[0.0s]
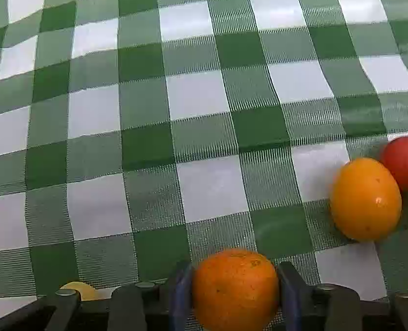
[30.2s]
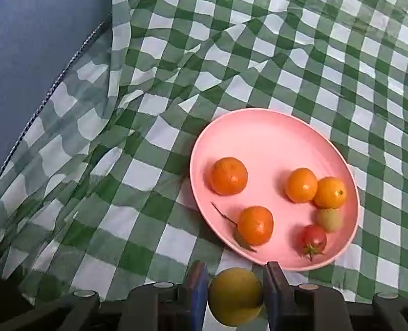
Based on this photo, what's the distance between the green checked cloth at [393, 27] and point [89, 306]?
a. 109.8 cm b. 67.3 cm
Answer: b. 67.3 cm
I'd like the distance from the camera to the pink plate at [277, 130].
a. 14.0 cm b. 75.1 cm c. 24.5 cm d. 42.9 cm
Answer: d. 42.9 cm
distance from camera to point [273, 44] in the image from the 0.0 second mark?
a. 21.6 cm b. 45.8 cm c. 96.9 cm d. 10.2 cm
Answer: a. 21.6 cm
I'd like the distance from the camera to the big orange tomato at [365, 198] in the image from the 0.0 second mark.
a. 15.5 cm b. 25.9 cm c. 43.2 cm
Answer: a. 15.5 cm
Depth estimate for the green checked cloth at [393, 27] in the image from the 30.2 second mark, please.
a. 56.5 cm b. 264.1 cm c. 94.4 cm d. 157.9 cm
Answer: a. 56.5 cm
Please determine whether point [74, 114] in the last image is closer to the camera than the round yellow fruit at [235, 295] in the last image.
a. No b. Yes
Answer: a. No
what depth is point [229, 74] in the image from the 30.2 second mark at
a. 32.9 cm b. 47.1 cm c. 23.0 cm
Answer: b. 47.1 cm
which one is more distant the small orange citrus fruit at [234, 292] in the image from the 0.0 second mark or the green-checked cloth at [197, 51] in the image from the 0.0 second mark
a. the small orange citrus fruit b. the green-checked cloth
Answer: b. the green-checked cloth
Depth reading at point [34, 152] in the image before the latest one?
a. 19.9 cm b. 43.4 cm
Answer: a. 19.9 cm
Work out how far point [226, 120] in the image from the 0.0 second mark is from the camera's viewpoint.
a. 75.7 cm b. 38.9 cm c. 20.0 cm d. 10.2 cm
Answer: c. 20.0 cm
